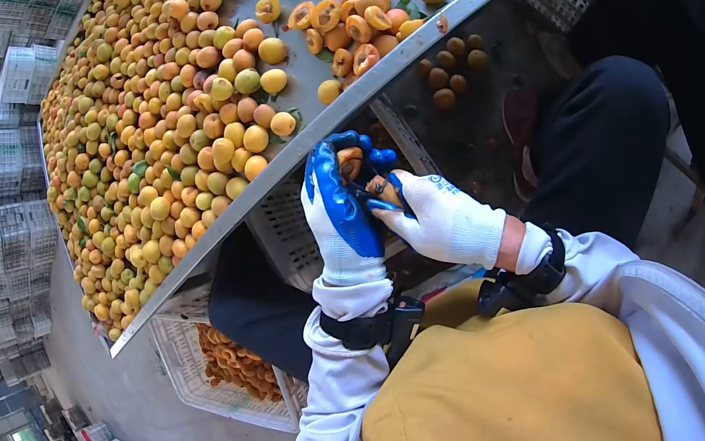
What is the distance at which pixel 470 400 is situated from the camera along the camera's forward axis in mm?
206

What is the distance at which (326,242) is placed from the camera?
11.99 inches

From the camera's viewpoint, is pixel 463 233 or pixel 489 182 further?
pixel 489 182

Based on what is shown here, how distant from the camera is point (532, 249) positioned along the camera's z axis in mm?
261

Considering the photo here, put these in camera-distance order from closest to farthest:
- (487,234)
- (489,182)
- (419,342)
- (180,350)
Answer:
(487,234)
(419,342)
(489,182)
(180,350)

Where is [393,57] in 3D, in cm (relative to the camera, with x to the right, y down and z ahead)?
(4.7, -18.3, 33.2)

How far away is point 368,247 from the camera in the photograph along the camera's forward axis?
1.036ft

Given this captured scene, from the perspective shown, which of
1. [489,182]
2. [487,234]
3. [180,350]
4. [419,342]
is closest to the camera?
[487,234]

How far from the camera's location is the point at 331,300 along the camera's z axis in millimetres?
315

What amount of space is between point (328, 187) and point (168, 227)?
397mm

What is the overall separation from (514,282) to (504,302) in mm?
22

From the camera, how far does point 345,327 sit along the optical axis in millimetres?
320

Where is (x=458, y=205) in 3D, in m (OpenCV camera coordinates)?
(0.097, -0.013, 0.287)

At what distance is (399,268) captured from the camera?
33.04 inches

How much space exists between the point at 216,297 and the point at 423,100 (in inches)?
25.01

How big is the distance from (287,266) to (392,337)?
0.37 meters

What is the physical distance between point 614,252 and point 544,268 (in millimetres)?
98

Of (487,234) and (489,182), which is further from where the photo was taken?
(489,182)

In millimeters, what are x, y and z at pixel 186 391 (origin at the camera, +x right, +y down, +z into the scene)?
(-583, 614, 926)

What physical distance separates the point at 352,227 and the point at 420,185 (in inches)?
2.93

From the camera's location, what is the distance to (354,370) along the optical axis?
32.8 centimetres

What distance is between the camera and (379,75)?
341 millimetres
